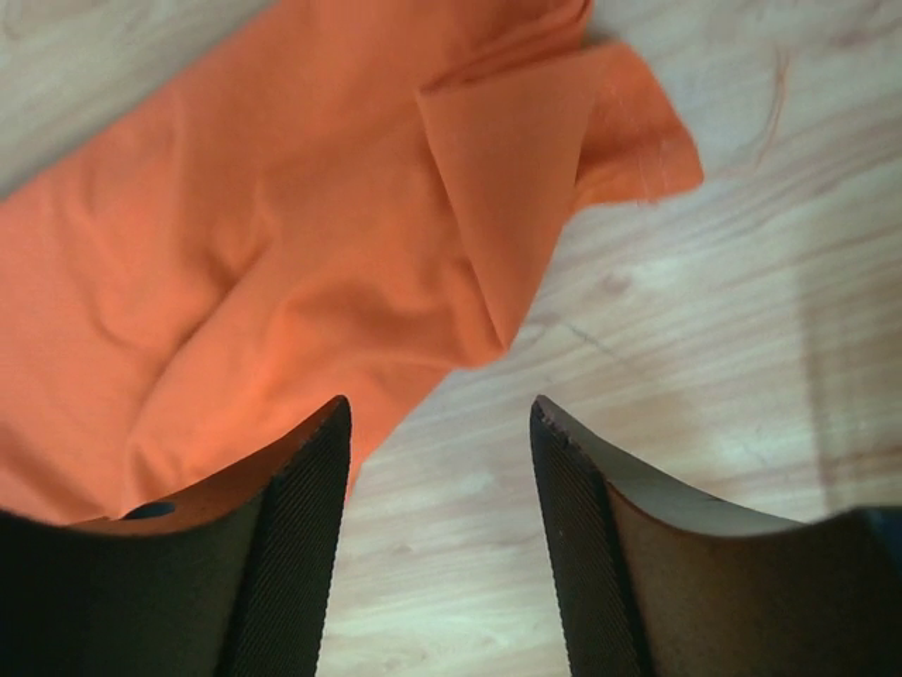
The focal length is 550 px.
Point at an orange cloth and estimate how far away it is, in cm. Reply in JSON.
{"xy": [327, 215], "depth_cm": 19.7}
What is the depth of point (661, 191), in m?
0.180
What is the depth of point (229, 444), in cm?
26.5
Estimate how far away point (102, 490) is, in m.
0.294
